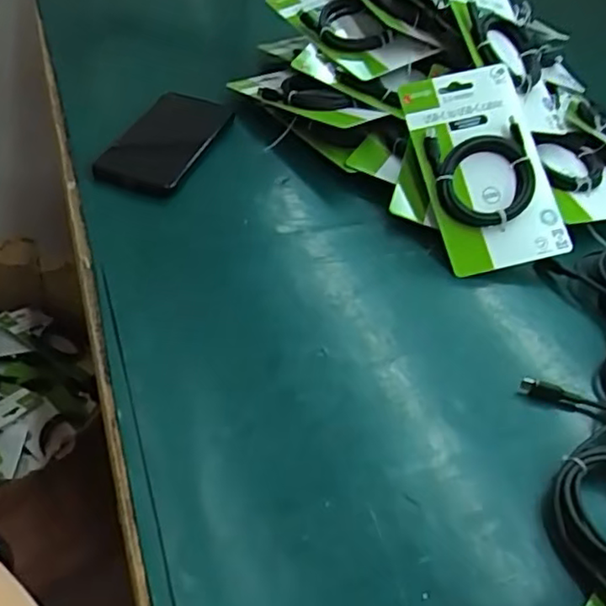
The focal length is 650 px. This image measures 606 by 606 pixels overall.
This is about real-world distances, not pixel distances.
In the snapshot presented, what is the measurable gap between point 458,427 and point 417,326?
0.285 feet

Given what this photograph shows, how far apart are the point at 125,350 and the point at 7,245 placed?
701 mm

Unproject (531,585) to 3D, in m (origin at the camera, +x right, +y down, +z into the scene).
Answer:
(0.120, 0.149, 0.343)

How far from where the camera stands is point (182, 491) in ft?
1.18

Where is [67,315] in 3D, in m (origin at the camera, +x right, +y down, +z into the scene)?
(-0.389, 0.020, 1.076)

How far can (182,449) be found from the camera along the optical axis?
378mm

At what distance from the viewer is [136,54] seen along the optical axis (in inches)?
46.40

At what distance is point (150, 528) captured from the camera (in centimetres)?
34.3

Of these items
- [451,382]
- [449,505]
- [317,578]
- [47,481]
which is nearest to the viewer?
[317,578]

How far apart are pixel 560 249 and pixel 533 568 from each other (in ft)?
0.90

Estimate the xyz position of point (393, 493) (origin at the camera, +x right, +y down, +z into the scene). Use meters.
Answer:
(0.052, 0.109, 0.373)

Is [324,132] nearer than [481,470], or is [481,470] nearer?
[481,470]

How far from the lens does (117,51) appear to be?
46.27 inches

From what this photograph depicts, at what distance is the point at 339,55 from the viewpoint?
63.9 centimetres

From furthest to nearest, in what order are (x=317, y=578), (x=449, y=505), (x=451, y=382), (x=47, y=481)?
(x=47, y=481), (x=451, y=382), (x=449, y=505), (x=317, y=578)

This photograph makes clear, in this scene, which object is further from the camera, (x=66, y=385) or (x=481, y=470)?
(x=66, y=385)

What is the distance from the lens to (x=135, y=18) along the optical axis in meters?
1.11

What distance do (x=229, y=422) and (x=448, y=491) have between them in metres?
0.13

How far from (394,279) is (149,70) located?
887 millimetres

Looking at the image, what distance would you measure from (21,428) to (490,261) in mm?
724

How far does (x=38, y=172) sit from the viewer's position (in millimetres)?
1259

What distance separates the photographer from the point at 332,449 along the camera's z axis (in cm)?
39.1

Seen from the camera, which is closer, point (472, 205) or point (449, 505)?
point (449, 505)
